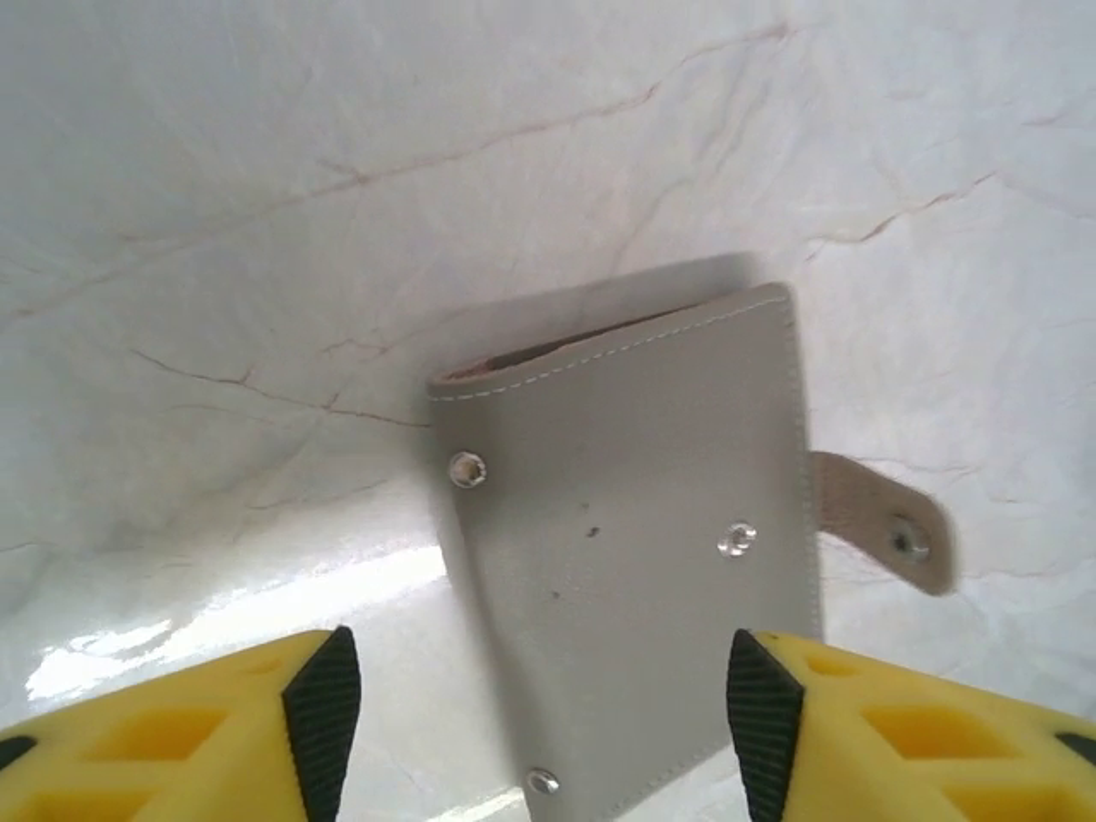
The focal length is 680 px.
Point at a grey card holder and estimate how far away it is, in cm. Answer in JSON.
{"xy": [644, 497], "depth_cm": 13.3}
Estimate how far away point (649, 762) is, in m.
0.148
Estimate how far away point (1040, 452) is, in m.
0.217
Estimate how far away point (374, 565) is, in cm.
12.8
